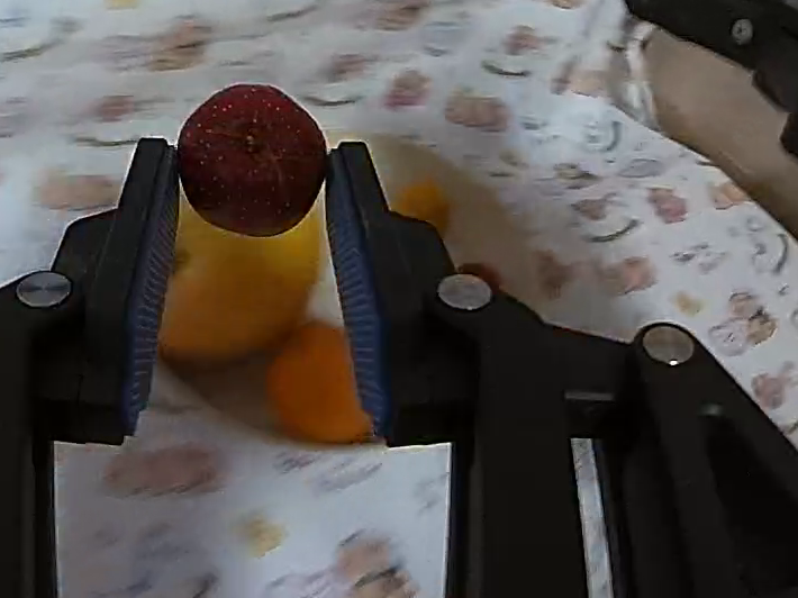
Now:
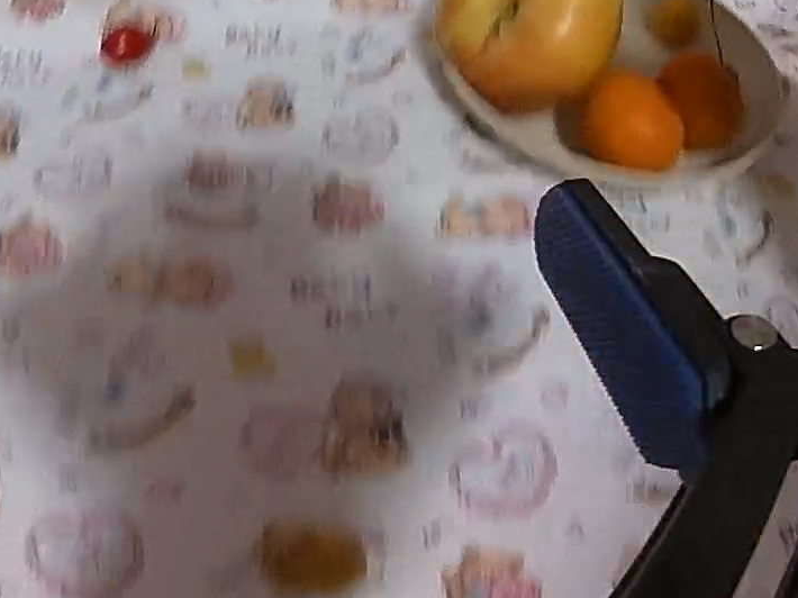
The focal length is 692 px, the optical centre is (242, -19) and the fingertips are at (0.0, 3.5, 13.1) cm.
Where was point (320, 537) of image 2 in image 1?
out of view
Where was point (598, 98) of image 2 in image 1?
[283, 356]
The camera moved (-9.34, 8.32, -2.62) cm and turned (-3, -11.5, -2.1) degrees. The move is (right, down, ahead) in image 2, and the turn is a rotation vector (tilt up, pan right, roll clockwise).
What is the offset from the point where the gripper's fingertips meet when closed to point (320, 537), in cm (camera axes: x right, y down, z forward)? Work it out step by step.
Same point in image 1: out of view, so can't triangulate
Estimated depth: about 14.3 cm
Right of the camera: about 2.1 cm
Down from the camera: about 15.2 cm
From the fingertips = (right, down, depth) - fingertips = (2.1, 15.2, 14.3) - (0.0, 3.5, 13.1) = (2.1, 11.7, 1.2) cm
Is that point where the fingertips would close? no
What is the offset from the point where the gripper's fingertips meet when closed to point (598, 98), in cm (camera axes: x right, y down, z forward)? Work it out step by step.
Same point in image 1: (283, 356)
Lens distortion: too large to triangulate
Estimated depth: about 26.0 cm
Right of the camera: about 14.9 cm
Down from the camera: about 4.9 cm
From the fingertips = (right, down, depth) - fingertips = (14.9, 4.9, 26.0) - (0.0, 3.5, 13.1) = (14.9, 1.4, 12.9) cm
Is that point where the fingertips would close? no
